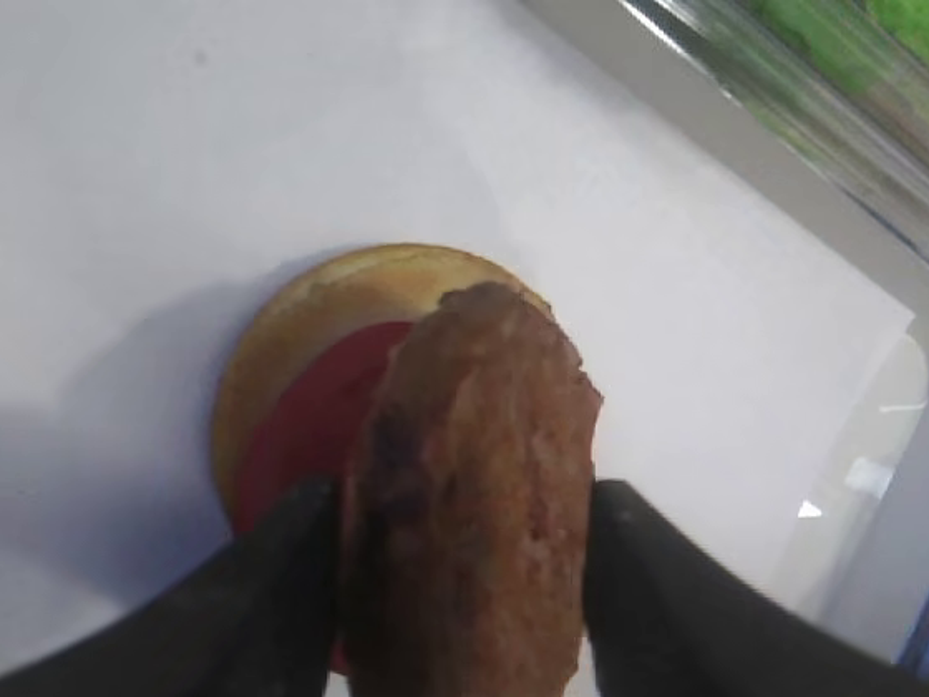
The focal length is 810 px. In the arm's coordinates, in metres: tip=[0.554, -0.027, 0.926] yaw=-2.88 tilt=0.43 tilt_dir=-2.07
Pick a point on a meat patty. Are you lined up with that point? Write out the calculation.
Meat patty: pixel (466, 588)
Going straight down, the gripper lands at: (467, 539)
Error right in the picture ≈ -0.007 m
Error up in the picture ≈ -0.001 m
Picture right, in the arm's axes = (cos(yaw), sin(yaw)) = (cos(-2.88), sin(-2.88)) = (-0.966, -0.259)
Picture up, in the arm's axes = (-sin(yaw), cos(yaw)) = (0.259, -0.966)
Move = error right × picture right + error up × picture up = -0.007 × (-0.966, -0.259) + (-0.001) × (0.259, -0.966) = (0.007, 0.003) m
Target = tip + move = (0.554, -0.027) + (0.007, 0.003) = (0.561, -0.024) m
Distance to move = √(0.007² + 0.003²) = 0.008 m
Lined up (within 0.02 m)? 0.008 < 0.02, so yes
